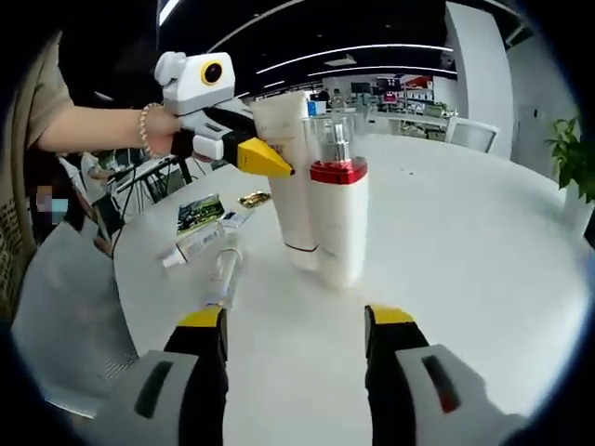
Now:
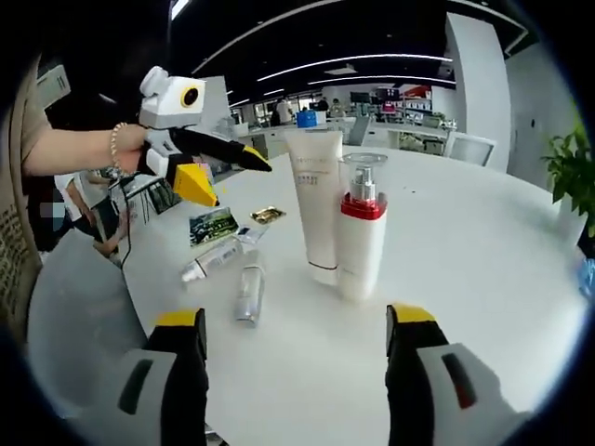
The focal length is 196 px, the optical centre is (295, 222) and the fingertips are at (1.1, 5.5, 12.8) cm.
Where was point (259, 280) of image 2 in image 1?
[234, 263]
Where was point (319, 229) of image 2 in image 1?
[292, 204]
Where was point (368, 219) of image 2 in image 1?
[342, 184]
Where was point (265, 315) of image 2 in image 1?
[239, 302]
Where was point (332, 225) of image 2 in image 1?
[305, 198]
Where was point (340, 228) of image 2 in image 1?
[312, 198]
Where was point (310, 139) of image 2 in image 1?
[273, 104]
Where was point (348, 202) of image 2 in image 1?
[317, 165]
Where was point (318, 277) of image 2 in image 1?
[296, 261]
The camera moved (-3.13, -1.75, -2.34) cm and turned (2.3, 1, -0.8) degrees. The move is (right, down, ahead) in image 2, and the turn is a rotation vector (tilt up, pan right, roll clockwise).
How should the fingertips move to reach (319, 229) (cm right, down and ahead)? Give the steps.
Match in image 1: (292, 204)
Lens distortion: small
With the camera's turn undone = (292, 204) rotated by (-2.3, -1, 0.8) degrees = (289, 212)
Disparity in x = 289 - 319 = -30 px
Pixels from centre = 289 - 295 = -6 px
Depth = (focal length * move right - pixels from centre * move ahead) / disparity = (196 * (-3.13) - (-6) * (-2.34)) / (-30) = (-613.48 - 14.04) / (-30) = -627.52 / (-30) = 20.9 cm
Right of the camera = (x - centre x) * depth / focal length = (319 - 295) * 20.9 / 196 = 2.6 cm
Down from the camera = (y - centre y) * depth / focal length = (229 - 222) * 20.9 / 196 = 0.7 cm
From the fingertips = (right, down, depth) - fingertips = (2.6, 0.7, 20.9) - (1.1, 5.5, 12.8) = (1.5, -4.8, 8.1) cm
Would closing now pinch that exact spot? no
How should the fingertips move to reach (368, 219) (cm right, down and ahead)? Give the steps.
Match in image 1: (342, 184)
Lens distortion: too large to triangulate
Estimated depth: about 15.4 cm
Right of the camera: about 6.0 cm
Down from the camera: about -0.2 cm
From the fingertips = (right, down, depth) - fingertips = (6.0, -0.2, 15.4) - (1.1, 5.5, 12.8) = (4.9, -5.7, 2.6) cm
Would closing now pinch that exact spot? no
